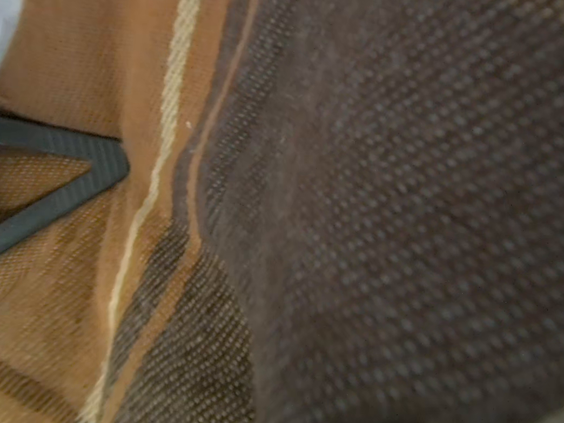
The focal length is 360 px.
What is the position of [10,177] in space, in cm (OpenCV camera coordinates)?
(-11.5, -1.4, 16.6)

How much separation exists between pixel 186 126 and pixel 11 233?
8.9cm

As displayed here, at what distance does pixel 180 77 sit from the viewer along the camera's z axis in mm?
123

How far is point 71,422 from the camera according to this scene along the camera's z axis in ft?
0.503

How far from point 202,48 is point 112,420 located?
0.307 ft

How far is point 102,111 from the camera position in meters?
0.152

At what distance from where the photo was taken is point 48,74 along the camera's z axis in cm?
15.4

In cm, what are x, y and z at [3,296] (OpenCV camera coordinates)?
(-11.6, 3.3, 16.8)

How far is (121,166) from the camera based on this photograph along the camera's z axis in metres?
0.155

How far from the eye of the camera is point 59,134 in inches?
6.16

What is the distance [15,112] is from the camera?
166 millimetres

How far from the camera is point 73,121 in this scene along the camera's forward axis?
157 millimetres

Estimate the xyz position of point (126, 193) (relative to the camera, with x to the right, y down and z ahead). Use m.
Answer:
(-0.061, -0.007, 0.153)

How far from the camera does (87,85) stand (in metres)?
0.150

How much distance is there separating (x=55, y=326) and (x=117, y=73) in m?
0.096
